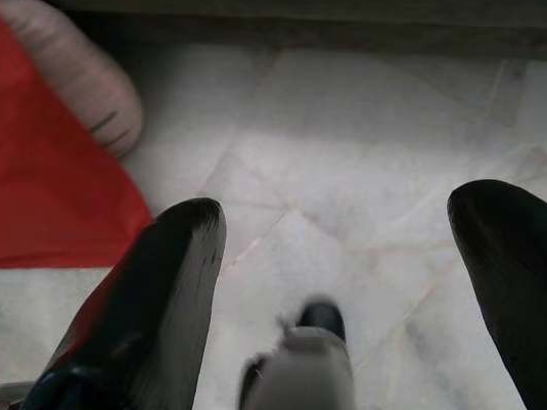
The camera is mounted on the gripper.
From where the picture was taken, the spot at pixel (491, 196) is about 8.8 cm away.
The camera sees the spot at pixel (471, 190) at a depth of 9.4 cm.
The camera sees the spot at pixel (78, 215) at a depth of 57.9 cm.
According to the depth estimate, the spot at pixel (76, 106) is 51.7 cm from the camera.
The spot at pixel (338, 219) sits 66.0 cm from the camera.
